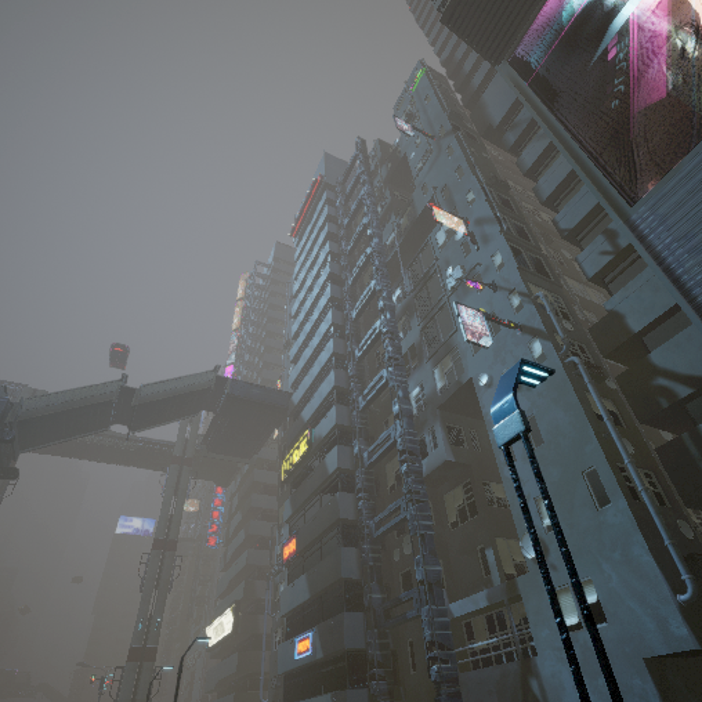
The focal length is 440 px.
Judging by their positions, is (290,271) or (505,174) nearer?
(505,174)

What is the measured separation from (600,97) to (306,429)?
1505 inches

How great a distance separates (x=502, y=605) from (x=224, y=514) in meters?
65.0

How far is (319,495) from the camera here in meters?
27.4

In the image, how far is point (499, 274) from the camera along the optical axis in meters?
21.6

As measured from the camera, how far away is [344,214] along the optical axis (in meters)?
42.7

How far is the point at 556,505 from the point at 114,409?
32362mm

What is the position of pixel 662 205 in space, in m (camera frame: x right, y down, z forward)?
(9.31, -4.33, 13.09)

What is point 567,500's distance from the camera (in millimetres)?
14837

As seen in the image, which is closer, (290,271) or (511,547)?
(511,547)

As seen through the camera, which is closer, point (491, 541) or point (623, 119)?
point (491, 541)

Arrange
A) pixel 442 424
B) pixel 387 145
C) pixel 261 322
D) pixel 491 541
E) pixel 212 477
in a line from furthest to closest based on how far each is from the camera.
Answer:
pixel 261 322 > pixel 212 477 > pixel 387 145 > pixel 442 424 > pixel 491 541

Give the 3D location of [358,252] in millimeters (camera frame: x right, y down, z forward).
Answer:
(779, -9095, 41347)

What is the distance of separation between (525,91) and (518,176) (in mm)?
19105

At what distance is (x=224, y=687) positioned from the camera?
43034 mm

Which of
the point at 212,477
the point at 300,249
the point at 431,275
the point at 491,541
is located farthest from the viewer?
the point at 212,477

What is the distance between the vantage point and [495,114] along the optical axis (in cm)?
2894

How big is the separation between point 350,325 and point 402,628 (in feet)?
63.2

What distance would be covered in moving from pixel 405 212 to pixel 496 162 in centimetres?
1048

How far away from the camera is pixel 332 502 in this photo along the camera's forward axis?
24.8 m

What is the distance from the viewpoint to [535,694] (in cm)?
1390

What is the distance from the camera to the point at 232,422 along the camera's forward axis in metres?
41.0

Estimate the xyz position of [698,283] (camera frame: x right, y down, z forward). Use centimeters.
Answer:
(921, -176, 1150)
